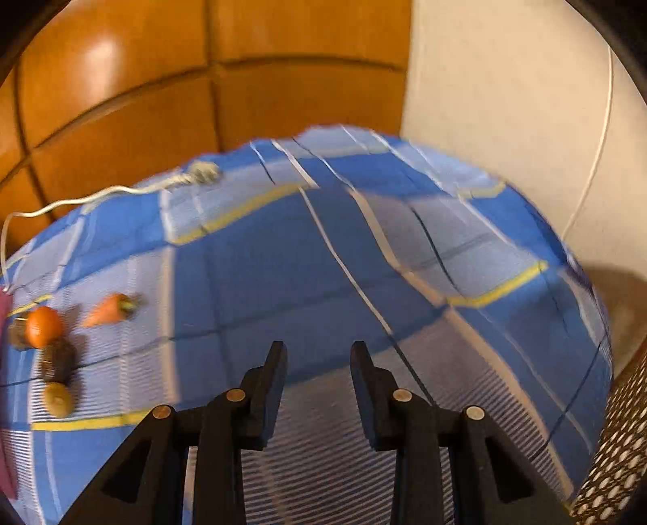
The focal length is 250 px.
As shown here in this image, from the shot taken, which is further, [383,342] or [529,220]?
[529,220]

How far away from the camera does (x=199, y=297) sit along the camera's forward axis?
16.1cm

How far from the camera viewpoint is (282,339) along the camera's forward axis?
14.3cm

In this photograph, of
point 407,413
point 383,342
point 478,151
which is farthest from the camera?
point 478,151

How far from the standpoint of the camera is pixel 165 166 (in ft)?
1.088

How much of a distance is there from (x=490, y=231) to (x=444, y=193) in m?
0.084

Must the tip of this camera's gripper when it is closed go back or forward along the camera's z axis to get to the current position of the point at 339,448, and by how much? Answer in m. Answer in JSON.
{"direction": "back", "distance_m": 0.030}

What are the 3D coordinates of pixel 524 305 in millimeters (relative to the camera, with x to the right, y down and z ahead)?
(167, 19, 150)

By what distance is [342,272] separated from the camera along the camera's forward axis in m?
0.179

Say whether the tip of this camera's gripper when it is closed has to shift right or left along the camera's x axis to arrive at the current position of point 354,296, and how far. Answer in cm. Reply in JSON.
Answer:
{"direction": "right", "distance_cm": 2.3}

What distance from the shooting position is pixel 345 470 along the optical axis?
0.092m

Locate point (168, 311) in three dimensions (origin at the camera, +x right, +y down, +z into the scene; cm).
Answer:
(-10.5, 2.1, 15.1)

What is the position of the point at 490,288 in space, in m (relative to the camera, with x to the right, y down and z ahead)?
(0.138, 0.006, 0.166)

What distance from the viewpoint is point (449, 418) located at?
0.067 m

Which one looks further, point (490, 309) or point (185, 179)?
point (185, 179)

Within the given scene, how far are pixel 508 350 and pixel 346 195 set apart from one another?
0.172 m

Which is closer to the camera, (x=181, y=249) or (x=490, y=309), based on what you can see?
(x=490, y=309)

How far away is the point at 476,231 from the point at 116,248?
1.165 ft

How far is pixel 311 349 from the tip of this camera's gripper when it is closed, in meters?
0.011

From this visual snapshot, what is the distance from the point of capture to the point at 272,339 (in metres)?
0.142

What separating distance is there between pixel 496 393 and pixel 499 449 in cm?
6.7

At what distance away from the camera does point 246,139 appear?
0.368 m

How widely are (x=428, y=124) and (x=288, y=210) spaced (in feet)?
1.386

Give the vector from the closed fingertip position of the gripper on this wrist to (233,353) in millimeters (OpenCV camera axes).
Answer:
(-50, 5, 5)

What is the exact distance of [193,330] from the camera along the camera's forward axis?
143mm

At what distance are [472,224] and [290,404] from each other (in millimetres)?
251

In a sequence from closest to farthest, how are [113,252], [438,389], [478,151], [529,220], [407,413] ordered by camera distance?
[407,413] → [438,389] → [113,252] → [529,220] → [478,151]
